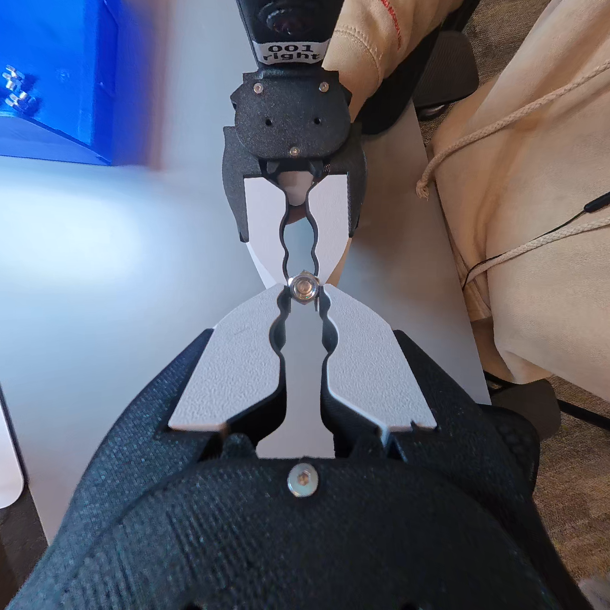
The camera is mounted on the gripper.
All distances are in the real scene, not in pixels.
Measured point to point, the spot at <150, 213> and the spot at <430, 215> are 33 centimetres apart.
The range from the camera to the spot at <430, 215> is 30 centimetres.
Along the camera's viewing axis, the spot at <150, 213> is 29 centimetres out.
